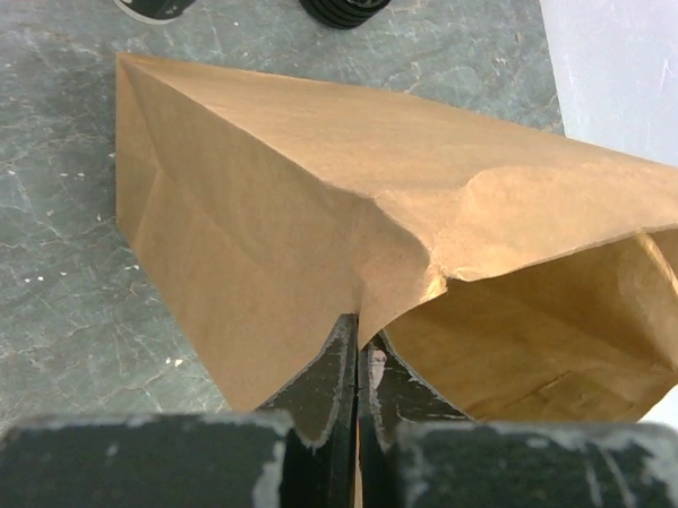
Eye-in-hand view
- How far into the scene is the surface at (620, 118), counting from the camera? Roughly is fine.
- approximately 28in
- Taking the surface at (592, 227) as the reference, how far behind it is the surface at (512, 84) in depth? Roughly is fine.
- approximately 21in
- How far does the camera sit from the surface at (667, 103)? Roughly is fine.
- approximately 26in
